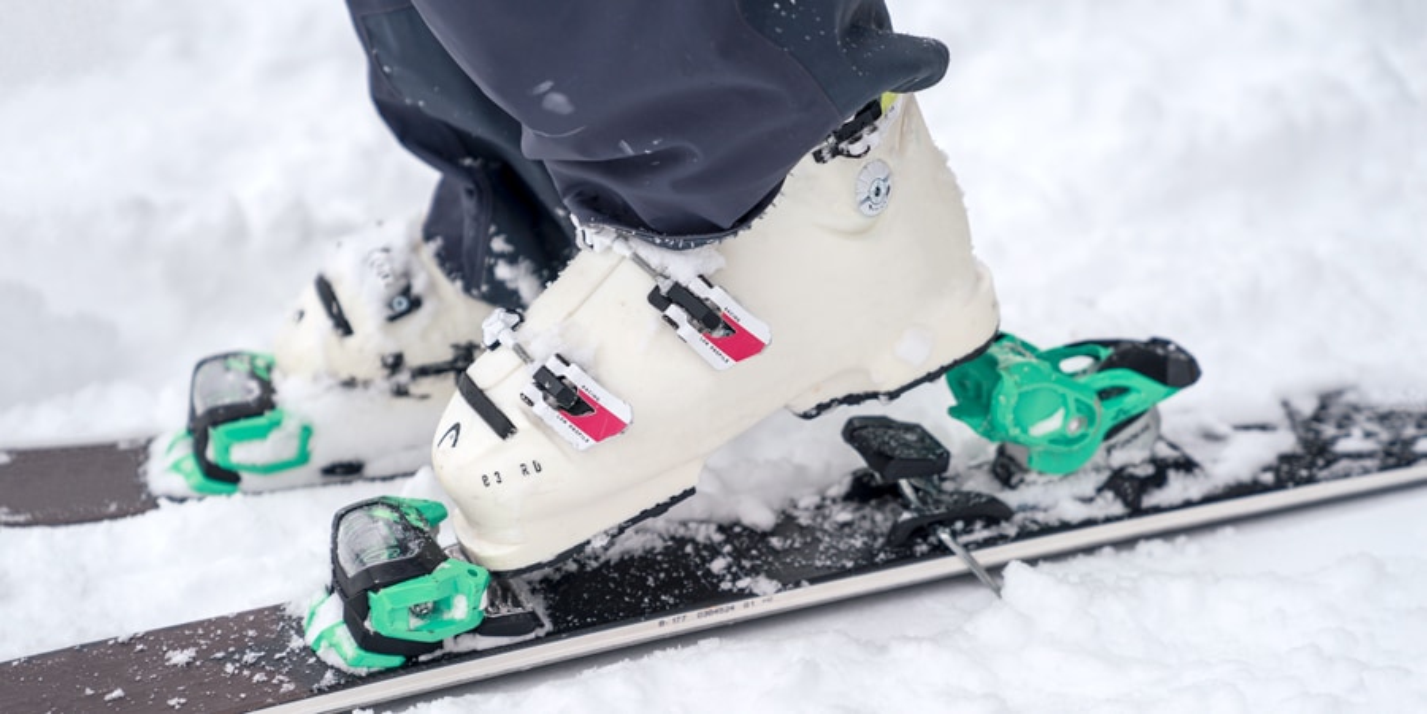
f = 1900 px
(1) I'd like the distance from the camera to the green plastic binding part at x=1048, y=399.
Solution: 1010 mm
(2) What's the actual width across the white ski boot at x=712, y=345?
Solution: 116 mm
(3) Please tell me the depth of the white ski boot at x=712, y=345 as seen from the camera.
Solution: 903 mm
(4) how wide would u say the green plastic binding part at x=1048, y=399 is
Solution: 66 mm
